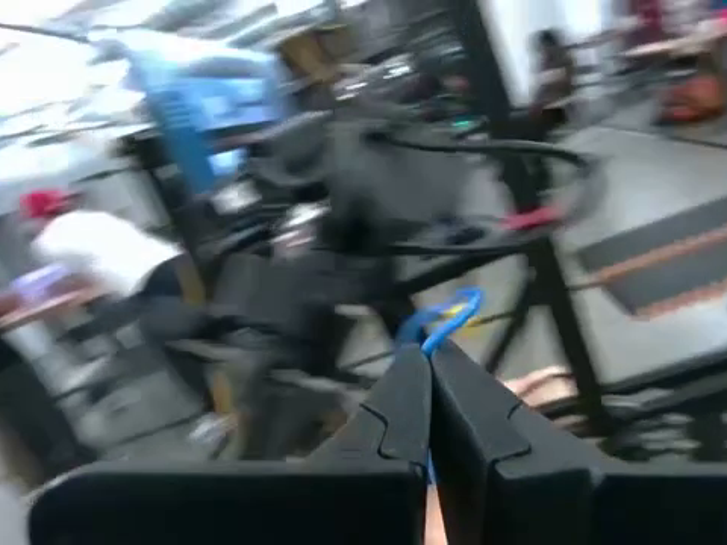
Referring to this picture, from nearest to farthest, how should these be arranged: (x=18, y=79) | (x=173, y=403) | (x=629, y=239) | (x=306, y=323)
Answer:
(x=306, y=323)
(x=629, y=239)
(x=173, y=403)
(x=18, y=79)

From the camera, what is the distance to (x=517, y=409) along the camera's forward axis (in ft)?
0.226

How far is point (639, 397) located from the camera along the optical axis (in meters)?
0.632

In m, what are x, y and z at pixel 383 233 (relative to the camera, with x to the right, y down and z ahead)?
(0.011, -0.021, 0.270)

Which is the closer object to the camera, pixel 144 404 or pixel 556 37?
pixel 144 404

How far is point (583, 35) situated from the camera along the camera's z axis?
415.3cm

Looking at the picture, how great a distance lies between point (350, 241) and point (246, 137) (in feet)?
3.148

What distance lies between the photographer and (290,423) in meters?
0.282

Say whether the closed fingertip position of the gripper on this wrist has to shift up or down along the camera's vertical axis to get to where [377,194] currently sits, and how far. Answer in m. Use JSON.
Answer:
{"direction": "up", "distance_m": 0.062}

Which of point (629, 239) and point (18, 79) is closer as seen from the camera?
point (629, 239)

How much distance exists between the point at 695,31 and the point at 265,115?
3.775 m

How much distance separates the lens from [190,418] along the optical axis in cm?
299.7

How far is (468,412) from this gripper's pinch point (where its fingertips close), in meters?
0.038

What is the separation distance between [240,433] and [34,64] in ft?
15.823

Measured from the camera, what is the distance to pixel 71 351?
3.582 metres

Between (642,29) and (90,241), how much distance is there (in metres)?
4.387

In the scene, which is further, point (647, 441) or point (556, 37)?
point (556, 37)

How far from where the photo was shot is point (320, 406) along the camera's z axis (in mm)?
280

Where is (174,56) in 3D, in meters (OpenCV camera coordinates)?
(-0.370, -0.425, 0.982)

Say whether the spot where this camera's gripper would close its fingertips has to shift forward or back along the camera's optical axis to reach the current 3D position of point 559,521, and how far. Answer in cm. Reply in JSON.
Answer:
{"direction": "back", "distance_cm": 6.5}

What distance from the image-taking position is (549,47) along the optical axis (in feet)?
13.754

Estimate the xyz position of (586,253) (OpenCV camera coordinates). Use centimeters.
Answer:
(125.3, -10.6, 268.9)

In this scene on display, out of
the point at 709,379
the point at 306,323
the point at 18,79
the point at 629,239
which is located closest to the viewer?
the point at 306,323

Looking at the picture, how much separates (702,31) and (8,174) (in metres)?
5.499

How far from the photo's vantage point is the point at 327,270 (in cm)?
29.6

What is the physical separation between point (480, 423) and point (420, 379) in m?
0.016

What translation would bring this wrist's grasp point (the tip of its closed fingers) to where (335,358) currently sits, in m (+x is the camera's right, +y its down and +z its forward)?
(-0.031, 0.030, 0.177)
